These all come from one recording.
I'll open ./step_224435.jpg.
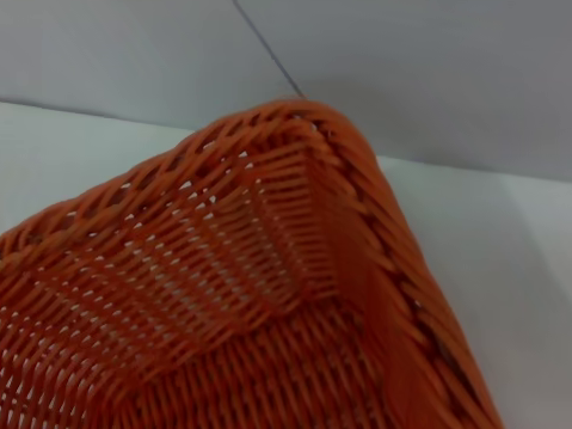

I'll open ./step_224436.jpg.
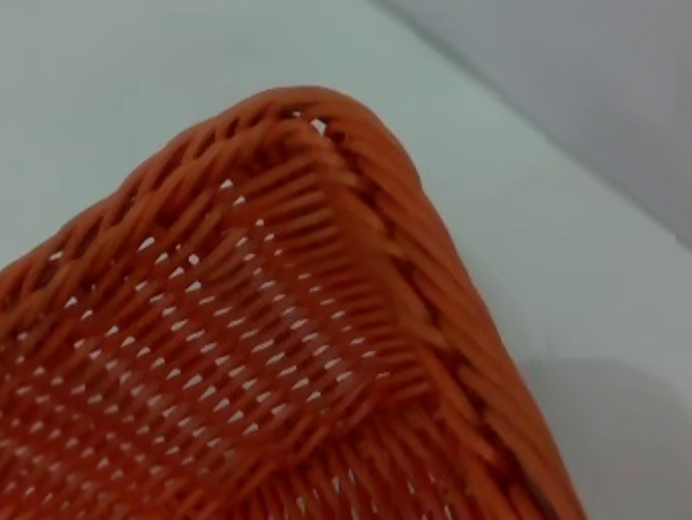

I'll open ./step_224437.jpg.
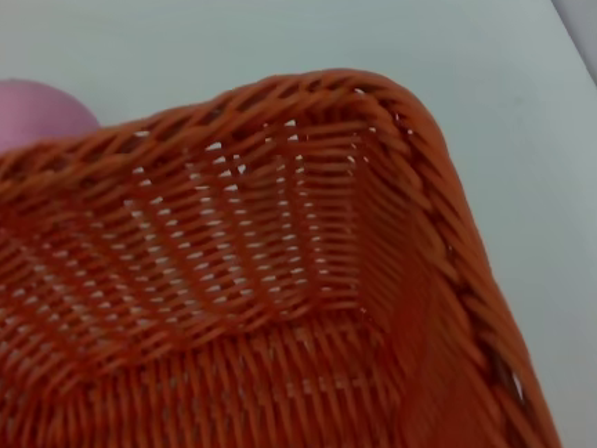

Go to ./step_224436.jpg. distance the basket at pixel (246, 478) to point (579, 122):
15.4 centimeters
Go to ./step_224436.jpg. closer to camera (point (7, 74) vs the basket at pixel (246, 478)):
the basket at pixel (246, 478)
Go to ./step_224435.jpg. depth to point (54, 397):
31.3 centimeters
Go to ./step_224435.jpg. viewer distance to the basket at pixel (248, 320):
32.4 centimeters
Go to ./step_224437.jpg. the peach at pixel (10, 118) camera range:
35.0 centimeters
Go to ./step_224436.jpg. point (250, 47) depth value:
49.5 centimeters
